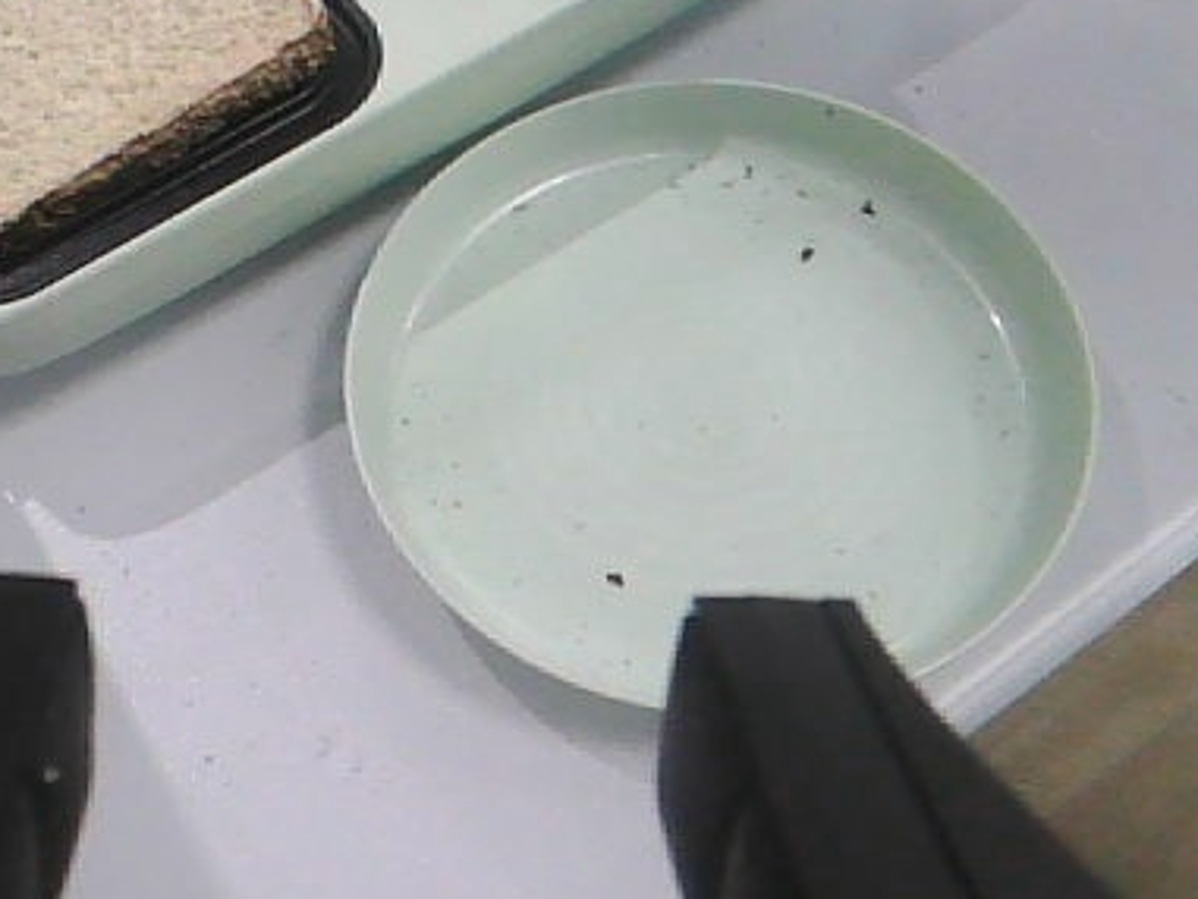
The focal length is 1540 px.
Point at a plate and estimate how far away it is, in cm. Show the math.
Pixel: (705, 334)
Edge pixels: (353, 431), (1084, 344)
Span in the image = sqrt((1084 - 353)^2 + (431 - 344)^2) = 736 px
Actual span: about 18.6 cm
Depth = focal length * actual span / span in the image = 1540 * 18.6 / 736 = 38.9 cm
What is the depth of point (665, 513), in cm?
39.2
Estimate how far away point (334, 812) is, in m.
0.37
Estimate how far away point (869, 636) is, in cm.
10.7
